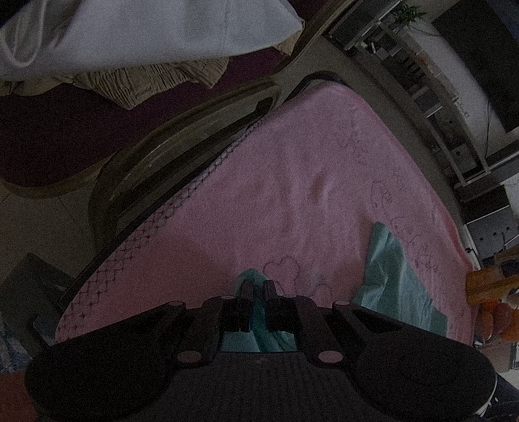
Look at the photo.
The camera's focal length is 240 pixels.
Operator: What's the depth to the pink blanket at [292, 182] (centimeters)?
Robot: ~24.4 cm.
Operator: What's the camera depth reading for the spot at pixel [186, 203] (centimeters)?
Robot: ~18.1 cm.
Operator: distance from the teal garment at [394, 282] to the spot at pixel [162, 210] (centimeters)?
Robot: ~26.4 cm.
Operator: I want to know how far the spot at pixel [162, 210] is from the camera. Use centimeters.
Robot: ~17.1 cm.
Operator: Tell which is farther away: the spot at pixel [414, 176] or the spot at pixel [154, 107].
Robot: The spot at pixel [414, 176].
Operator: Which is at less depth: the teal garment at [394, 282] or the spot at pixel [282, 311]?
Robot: The spot at pixel [282, 311].
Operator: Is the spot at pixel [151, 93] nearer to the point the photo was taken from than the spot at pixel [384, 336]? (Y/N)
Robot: N.
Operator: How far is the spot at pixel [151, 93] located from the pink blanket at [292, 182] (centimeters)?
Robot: ~16.4 cm.
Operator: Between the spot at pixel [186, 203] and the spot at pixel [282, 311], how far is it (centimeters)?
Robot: ~11.8 cm.
